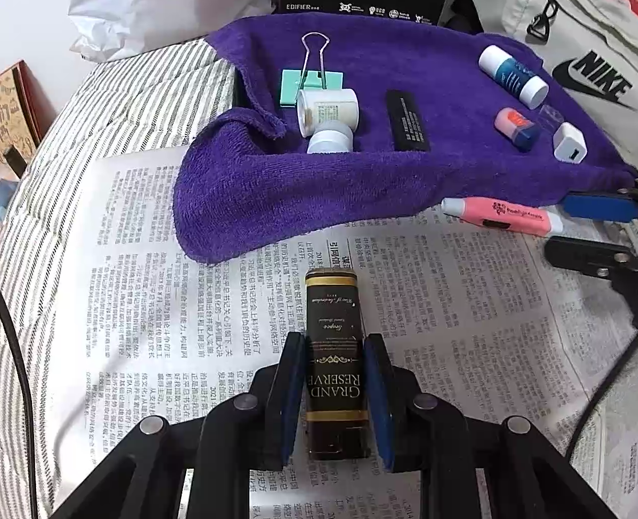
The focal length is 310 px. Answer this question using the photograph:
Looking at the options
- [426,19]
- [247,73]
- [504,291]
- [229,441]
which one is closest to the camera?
[229,441]

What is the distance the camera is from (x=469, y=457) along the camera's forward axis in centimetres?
5.3

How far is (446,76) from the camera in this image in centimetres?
24.1

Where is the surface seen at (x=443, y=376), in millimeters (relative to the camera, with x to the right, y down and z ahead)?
(54, 51, 122)

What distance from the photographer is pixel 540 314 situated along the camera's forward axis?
0.456 ft

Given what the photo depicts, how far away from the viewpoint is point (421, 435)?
0.218ft

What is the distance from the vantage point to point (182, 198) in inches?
5.04

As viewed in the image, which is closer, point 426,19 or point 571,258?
point 571,258

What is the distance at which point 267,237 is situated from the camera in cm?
14.6

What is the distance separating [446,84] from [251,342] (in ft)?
0.865

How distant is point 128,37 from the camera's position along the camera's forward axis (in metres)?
0.222

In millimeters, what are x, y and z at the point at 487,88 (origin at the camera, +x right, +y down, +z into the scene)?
(167, -174, 245)

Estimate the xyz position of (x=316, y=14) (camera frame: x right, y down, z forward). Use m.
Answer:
(-0.005, -0.227, 0.223)

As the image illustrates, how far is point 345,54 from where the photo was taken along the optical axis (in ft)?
0.785

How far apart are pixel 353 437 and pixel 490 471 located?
0.052 meters

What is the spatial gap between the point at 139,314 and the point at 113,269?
0.099ft

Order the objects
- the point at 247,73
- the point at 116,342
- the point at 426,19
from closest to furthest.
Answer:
1. the point at 116,342
2. the point at 247,73
3. the point at 426,19

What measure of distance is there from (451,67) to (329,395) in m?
0.316

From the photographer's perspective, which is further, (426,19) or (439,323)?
(426,19)

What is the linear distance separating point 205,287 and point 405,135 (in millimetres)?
139

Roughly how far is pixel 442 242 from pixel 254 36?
0.722 feet

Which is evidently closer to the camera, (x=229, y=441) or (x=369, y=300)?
(x=229, y=441)

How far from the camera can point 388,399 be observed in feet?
0.255
